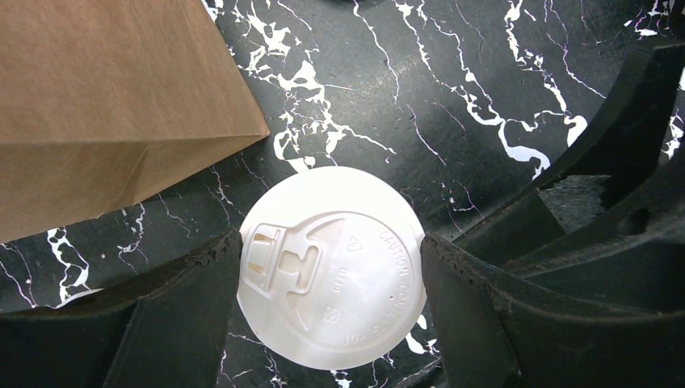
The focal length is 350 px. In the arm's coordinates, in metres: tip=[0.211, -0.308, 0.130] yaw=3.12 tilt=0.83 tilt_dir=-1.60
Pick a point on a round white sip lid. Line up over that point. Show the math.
Round white sip lid: at (331, 291)
Going straight down, the gripper lands at: (330, 238)
Offset right in the image ≈ 0.000 m
Offset up in the image ≈ -0.021 m
Image right, in the arm's axes = (cos(yaw), sin(yaw)) = (cos(3.12), sin(3.12)) = (-1.000, 0.022)
Image up, in the arm's axes = (-sin(yaw), cos(yaw)) = (-0.022, -1.000)
Move = offset right · image right + offset up · image up = 0.000 · (-1.000, 0.022) + (-0.021) · (-0.022, -1.000) = (0.000, 0.021) m
Target = tip + move = (0.211, -0.308) + (0.000, 0.021) = (0.211, -0.287) m
Length of the move = √(0.000² + 0.021²) = 0.021 m
Lined up before moving (within 0.02 m)? 0.021 ≥ 0.02, so no
